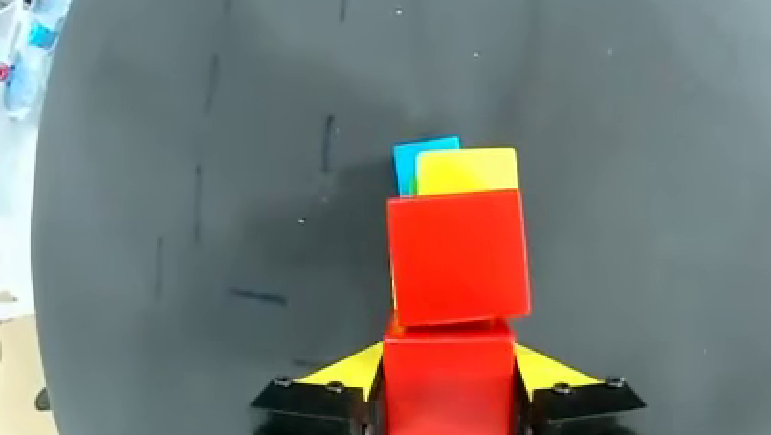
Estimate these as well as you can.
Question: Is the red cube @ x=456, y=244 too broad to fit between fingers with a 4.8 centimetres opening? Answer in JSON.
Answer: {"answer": false}

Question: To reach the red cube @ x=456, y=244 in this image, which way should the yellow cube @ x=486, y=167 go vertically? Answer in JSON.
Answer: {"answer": "down"}

